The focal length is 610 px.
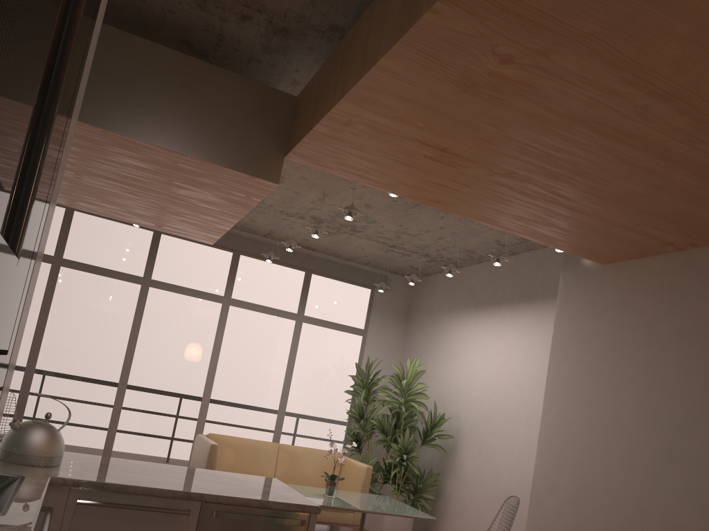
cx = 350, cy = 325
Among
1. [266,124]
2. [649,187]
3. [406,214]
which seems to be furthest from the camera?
[406,214]

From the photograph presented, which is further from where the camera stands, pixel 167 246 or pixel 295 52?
pixel 167 246

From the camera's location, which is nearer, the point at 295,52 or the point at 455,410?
the point at 295,52

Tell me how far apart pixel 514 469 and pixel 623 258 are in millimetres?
2611

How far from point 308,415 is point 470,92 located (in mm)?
6221

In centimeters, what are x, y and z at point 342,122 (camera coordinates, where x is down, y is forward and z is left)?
(-103, 310, 4)

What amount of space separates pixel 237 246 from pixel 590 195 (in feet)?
17.6

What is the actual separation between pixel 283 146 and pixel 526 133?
4.91ft

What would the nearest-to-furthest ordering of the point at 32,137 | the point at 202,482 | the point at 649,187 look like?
1. the point at 32,137
2. the point at 202,482
3. the point at 649,187

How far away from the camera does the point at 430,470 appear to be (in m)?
7.28

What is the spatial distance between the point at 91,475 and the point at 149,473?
36 centimetres

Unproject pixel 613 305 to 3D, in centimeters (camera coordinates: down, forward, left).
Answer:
(-14, 449, -193)

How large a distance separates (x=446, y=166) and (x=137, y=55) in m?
1.82

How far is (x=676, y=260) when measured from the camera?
4.07m

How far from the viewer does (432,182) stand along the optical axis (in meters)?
3.67

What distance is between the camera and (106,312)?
737 centimetres

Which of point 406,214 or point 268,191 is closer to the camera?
point 268,191

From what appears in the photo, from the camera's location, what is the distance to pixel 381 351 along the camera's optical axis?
28.9 feet

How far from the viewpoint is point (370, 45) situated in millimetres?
2641

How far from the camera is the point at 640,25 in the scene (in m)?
2.02

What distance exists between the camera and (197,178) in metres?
3.84

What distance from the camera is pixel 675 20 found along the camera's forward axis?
6.45 feet

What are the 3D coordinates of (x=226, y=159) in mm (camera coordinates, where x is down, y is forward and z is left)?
(-965, 3560, 722)
